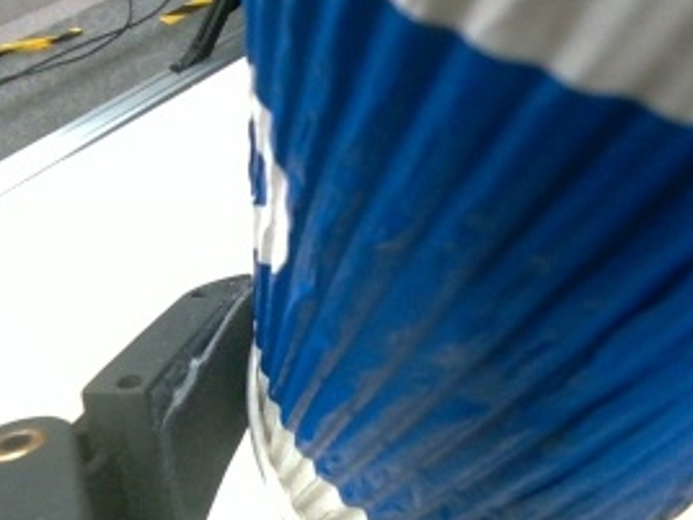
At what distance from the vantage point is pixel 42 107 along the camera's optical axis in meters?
1.457

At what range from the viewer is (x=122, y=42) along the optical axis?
1.637 meters

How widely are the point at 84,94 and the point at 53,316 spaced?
1259 mm

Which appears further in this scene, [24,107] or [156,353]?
[24,107]

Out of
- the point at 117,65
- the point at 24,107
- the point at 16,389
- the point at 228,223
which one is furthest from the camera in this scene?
the point at 117,65

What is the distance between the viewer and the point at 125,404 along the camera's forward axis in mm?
68

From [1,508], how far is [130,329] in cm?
36.5

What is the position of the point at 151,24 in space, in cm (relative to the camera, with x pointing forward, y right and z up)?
(169.7, -55.4, 67.7)

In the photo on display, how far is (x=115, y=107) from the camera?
57.29 inches

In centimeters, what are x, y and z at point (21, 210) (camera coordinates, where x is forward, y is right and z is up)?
(45.9, -24.5, 3.7)

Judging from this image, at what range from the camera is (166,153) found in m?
0.506

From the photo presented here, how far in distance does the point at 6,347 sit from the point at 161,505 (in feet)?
1.237

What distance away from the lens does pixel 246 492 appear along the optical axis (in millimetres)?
343

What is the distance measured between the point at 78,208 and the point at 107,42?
136.7 centimetres

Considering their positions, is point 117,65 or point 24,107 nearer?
point 24,107

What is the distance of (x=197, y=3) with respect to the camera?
5.854ft

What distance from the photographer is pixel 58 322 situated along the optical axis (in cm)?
40.5

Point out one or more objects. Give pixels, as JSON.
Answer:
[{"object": "ribbed cup wall", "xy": [585, 298]}]
